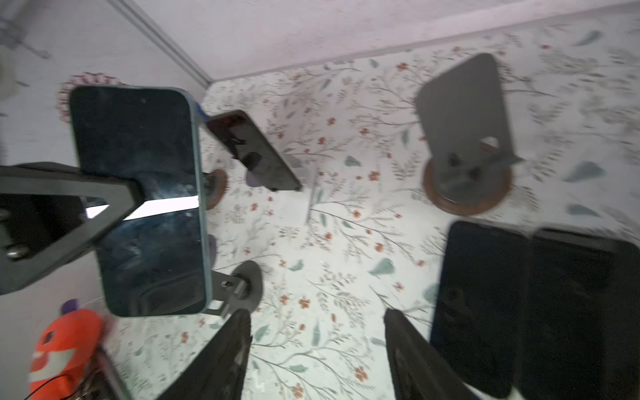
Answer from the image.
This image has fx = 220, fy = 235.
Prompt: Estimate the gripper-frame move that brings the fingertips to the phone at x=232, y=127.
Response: It's 3.9 in to the left, 1.4 in up and 8.3 in forward in the gripper's frame.

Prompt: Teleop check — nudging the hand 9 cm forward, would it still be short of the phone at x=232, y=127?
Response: yes

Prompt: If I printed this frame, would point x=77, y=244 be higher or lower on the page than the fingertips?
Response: In the frame, point x=77, y=244 appears higher than the fingertips.

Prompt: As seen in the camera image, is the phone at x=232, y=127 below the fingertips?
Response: No.

